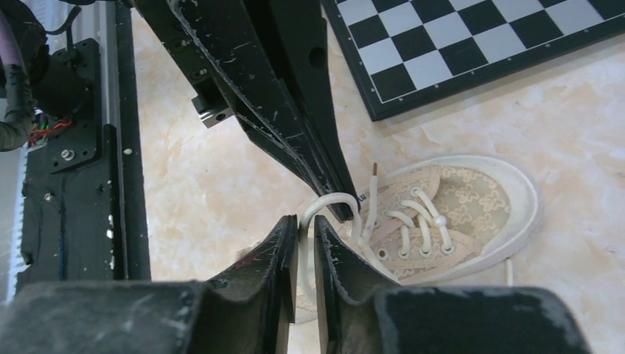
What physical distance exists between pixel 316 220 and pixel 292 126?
4.1cm

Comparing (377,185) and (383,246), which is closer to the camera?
(383,246)

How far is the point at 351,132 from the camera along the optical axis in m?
0.329

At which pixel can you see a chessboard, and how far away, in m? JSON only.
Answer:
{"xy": [472, 44], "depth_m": 0.309}

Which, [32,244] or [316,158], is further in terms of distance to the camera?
[32,244]

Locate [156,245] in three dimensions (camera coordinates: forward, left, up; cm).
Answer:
(33.4, 16.4, -6.9)

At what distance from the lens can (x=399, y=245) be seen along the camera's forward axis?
0.229 meters

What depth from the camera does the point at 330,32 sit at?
376 millimetres

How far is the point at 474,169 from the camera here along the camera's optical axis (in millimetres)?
242

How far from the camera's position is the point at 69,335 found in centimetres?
3.0

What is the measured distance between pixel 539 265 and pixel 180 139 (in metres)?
0.376

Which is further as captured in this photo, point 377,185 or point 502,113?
point 502,113

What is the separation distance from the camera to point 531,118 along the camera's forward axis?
0.295 m

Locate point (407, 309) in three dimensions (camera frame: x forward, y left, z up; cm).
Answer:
(3.2, -1.0, -1.3)

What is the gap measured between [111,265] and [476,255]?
0.348 metres

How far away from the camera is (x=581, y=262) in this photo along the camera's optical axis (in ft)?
0.821

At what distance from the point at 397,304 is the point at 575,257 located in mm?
301

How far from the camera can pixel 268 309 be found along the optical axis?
7.3 centimetres
